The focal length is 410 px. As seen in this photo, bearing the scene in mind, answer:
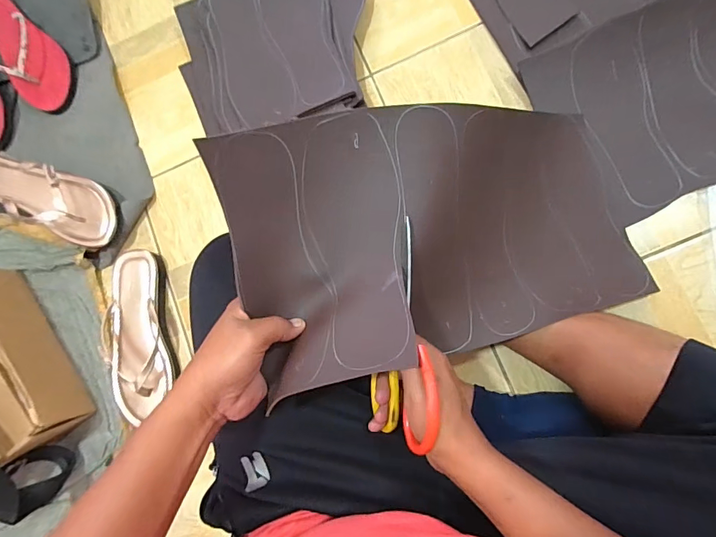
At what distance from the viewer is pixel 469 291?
0.442 meters

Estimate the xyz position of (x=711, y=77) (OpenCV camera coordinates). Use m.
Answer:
(0.473, -0.256, 0.510)

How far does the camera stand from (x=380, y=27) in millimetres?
627

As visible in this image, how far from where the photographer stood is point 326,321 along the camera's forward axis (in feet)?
1.220

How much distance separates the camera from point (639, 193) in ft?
1.688

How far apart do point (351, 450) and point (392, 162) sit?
27.7 centimetres

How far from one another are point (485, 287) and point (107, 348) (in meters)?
0.532

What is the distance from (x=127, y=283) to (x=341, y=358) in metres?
0.433

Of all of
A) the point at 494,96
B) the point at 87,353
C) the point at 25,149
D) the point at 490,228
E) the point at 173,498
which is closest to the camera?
the point at 173,498

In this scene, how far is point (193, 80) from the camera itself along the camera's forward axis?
2.172 feet

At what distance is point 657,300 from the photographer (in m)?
0.493

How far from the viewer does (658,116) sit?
523 mm

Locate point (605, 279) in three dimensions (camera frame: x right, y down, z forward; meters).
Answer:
(0.304, 0.013, 0.478)

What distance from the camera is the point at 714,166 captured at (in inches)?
19.50

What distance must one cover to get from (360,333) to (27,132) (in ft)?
2.316

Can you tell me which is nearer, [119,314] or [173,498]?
[173,498]

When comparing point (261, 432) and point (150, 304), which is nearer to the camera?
point (261, 432)

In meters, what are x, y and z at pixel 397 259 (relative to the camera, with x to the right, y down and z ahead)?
(0.039, -0.008, 0.382)

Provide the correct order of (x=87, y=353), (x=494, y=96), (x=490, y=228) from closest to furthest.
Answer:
(x=490, y=228)
(x=494, y=96)
(x=87, y=353)

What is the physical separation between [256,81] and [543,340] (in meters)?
0.520

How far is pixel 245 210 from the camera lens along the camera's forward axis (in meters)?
0.359

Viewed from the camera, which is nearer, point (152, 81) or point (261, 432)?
point (261, 432)

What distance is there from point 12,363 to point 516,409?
0.641m
